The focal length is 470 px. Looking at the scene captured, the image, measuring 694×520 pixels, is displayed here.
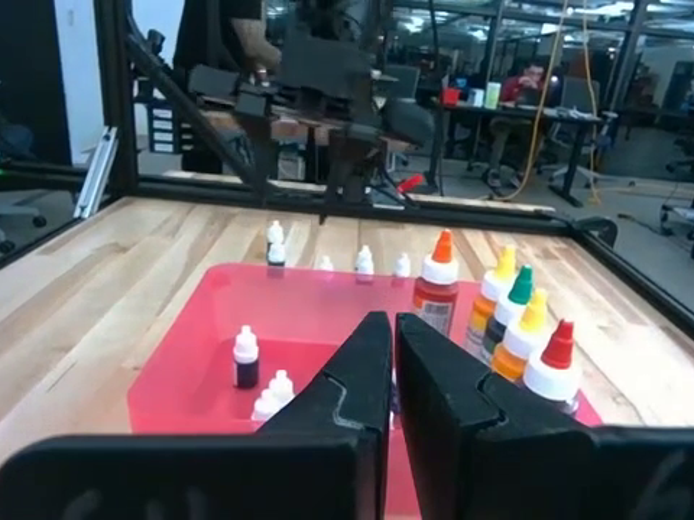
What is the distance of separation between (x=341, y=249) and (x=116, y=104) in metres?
0.41

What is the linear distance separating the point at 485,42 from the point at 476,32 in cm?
9.9

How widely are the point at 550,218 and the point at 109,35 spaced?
74.2 cm

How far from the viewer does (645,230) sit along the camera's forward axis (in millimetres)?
3672

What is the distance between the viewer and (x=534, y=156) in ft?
12.32

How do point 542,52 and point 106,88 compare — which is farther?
point 542,52

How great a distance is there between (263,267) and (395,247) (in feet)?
0.97

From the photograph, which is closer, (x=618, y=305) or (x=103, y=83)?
(x=618, y=305)

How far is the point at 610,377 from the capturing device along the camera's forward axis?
407 mm

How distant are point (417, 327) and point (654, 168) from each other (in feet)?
15.46

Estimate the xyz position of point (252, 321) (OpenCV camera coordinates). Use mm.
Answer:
(-82, 53, 413)

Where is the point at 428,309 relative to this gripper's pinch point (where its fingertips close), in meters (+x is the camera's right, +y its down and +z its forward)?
(0.052, 0.021, 0.263)

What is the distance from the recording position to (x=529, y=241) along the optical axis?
0.74 metres

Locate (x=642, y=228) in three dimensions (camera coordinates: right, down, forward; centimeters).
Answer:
(235.6, -24.7, 369.9)

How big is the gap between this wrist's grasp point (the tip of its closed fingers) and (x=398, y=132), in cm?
27.3

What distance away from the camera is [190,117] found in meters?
0.76

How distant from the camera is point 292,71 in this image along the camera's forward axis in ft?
1.00

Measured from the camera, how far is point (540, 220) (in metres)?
0.79

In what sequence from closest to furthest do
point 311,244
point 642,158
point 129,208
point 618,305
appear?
point 618,305, point 311,244, point 129,208, point 642,158

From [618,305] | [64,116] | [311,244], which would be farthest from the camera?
[64,116]

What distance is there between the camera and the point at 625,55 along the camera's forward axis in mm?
3619

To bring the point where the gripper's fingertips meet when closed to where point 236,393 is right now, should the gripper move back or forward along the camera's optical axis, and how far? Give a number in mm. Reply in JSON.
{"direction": "forward", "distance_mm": 239}

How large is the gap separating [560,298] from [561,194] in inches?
144.87

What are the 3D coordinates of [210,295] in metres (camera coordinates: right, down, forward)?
(-0.110, 0.029, 0.384)

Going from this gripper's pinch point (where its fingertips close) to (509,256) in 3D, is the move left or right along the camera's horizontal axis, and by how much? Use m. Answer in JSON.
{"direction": "right", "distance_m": 0.104}

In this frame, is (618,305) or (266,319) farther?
(618,305)

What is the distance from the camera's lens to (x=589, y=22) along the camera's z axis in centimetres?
355.5
